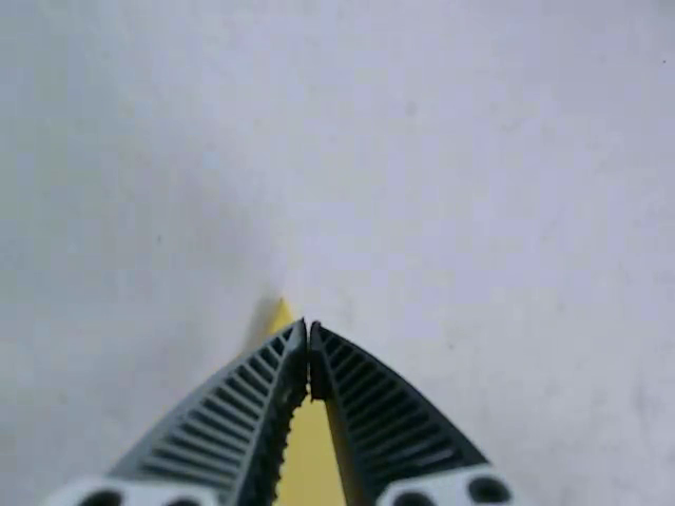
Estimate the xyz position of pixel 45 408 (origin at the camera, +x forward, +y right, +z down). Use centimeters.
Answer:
(14.1, -8.6, 4.6)

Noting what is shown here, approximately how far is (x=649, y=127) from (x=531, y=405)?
116mm

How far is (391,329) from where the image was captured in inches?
6.28

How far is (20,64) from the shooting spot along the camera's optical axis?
0.151 m

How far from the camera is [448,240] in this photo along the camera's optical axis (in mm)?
166

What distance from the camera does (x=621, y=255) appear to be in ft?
0.577

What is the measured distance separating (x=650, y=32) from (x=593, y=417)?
0.497ft

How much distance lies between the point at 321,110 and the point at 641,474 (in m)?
0.171

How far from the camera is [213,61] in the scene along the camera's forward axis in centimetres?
16.1

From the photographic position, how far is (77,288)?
0.480 feet

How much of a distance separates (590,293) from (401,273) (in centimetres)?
7.0

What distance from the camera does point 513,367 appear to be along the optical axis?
0.540 ft

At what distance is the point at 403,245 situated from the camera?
6.44 inches

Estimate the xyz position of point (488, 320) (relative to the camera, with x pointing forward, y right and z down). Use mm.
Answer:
(165, 52, 23)

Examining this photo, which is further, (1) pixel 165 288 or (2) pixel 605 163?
(2) pixel 605 163

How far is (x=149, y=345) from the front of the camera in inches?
5.80

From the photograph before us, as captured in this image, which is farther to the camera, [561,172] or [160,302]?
[561,172]

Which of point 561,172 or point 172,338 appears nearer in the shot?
point 172,338

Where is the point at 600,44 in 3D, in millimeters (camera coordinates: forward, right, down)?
(185, 102, -81)

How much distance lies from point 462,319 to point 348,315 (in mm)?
40

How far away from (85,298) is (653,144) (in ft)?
0.687
